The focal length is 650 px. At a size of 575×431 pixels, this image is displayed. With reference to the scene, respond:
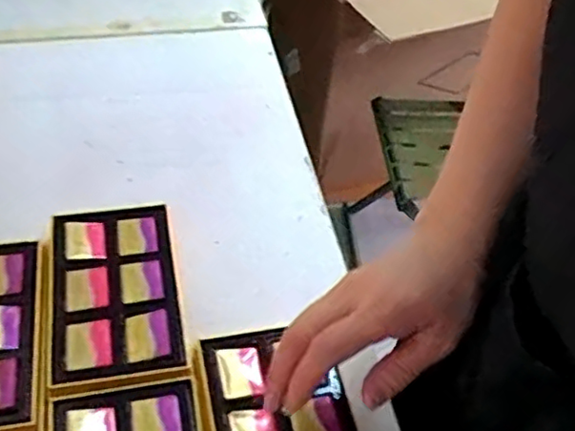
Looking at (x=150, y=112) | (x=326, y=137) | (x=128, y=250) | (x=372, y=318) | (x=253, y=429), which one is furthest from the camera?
(x=326, y=137)

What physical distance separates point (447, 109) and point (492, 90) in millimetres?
991

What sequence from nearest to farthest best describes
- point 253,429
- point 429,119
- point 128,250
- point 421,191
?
point 253,429, point 128,250, point 421,191, point 429,119

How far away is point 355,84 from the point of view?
146.1 cm

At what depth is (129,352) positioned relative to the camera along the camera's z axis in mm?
471

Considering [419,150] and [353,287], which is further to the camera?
[419,150]

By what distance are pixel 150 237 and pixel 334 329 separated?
0.241m

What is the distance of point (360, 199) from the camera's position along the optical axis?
1.653 meters

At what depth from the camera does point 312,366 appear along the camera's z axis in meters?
0.354

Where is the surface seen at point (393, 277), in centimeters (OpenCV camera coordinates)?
(5.9, 3.5, 36.6)

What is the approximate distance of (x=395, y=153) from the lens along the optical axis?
130.1cm

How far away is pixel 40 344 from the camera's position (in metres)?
0.464

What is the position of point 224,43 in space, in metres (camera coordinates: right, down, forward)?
(-0.078, -0.213, 0.799)

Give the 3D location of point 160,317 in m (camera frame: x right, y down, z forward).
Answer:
(-0.096, 0.077, 0.484)

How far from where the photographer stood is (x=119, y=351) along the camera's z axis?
1.544 feet

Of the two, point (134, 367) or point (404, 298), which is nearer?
point (404, 298)

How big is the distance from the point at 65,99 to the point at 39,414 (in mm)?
379

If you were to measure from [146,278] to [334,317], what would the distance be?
20.4 cm

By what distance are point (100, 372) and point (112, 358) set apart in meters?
0.014

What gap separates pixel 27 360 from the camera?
458mm

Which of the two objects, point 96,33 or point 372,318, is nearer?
point 372,318

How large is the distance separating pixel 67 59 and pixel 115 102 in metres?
0.104

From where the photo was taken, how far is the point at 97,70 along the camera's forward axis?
732mm
